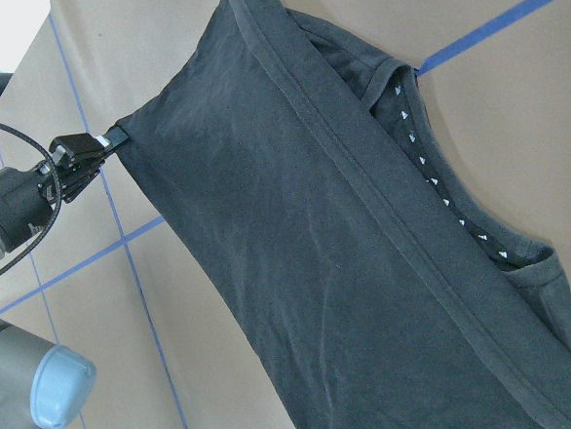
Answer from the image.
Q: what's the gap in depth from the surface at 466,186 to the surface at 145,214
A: 12.2 inches
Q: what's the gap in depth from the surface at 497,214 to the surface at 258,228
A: 6.2 inches
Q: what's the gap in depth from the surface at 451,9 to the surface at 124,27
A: 11.0 inches
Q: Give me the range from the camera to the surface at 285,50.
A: 16.7 inches
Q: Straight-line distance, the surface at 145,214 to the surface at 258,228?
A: 9.5 inches
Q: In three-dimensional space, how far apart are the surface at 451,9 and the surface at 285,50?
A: 6.0 inches
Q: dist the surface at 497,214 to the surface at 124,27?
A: 21.0 inches
